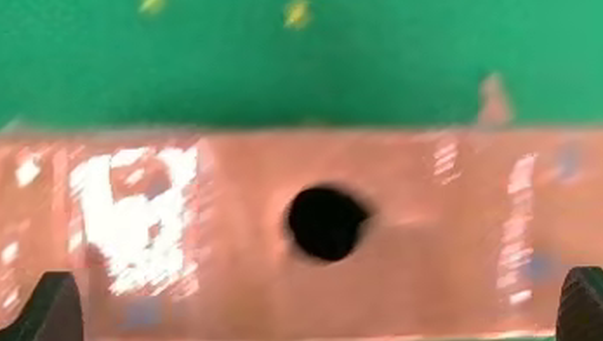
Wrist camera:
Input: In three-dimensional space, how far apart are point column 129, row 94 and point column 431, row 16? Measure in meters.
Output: 0.151m
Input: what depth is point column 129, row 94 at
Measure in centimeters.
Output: 37.3cm
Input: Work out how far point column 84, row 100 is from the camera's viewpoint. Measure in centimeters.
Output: 37.3cm
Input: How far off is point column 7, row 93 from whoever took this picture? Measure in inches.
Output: 14.6in
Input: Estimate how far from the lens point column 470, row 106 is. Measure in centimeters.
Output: 37.8cm
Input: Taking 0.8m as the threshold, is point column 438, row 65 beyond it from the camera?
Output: No
